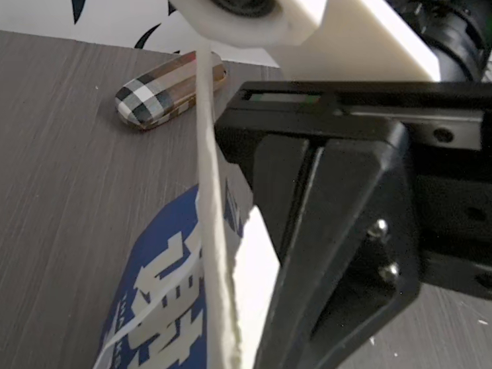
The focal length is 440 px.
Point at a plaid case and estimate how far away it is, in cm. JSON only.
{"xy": [155, 96], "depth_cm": 51.6}
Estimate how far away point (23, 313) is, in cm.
36.5
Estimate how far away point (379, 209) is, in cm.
12.2
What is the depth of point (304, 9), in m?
0.09
